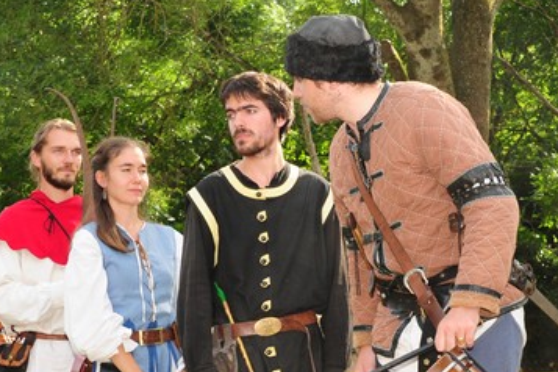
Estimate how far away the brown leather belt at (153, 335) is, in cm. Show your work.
Endpoints: (130, 338), (176, 332)
Actual size ≈ 17.6 cm
Apparent size = √((176 - 130)² + (338 - 332)²) = 46 px
Focal length ≈ 1470 px
Distance from the camera = focal length · actual size / apparent size = 1470 · 17.6 / 46 = 562.4 cm
